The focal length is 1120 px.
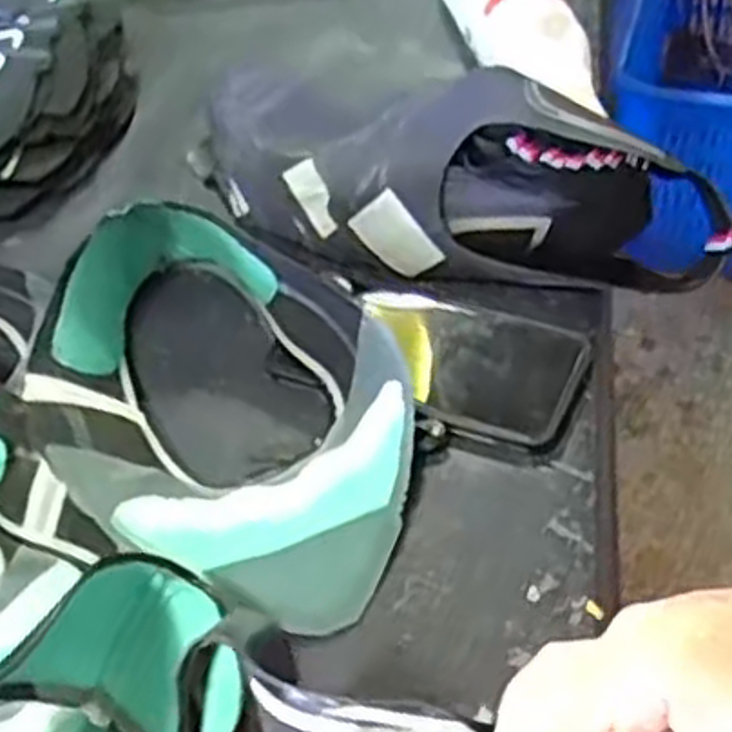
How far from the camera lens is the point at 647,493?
1369 mm

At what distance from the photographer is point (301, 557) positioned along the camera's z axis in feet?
1.77

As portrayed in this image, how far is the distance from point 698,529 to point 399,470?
34.84 inches

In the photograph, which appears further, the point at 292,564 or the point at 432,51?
the point at 432,51

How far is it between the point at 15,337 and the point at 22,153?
13.1 centimetres

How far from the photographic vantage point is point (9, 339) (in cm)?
66.8

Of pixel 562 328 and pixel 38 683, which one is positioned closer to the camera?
pixel 38 683

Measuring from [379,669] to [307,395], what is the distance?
16.1 cm

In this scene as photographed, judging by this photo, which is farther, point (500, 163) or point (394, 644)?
point (500, 163)

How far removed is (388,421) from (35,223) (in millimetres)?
298

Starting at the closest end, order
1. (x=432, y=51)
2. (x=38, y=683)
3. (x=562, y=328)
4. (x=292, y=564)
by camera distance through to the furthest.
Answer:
(x=38, y=683) < (x=292, y=564) < (x=562, y=328) < (x=432, y=51)

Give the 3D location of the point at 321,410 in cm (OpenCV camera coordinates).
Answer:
(-2.2, 2.4, 59.8)

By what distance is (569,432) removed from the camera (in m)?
0.57

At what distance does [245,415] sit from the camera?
1.998 ft

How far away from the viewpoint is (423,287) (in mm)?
651

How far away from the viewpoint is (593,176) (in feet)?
1.98

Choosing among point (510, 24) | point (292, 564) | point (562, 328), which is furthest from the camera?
point (510, 24)

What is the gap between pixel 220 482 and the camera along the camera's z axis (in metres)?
0.59

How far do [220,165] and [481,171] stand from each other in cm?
18.8

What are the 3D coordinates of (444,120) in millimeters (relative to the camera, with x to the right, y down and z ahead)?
(47, -142, 655)

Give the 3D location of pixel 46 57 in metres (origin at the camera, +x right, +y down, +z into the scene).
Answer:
(-0.197, -0.194, 0.753)

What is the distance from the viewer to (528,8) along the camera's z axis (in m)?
0.72

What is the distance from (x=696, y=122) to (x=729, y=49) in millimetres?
529
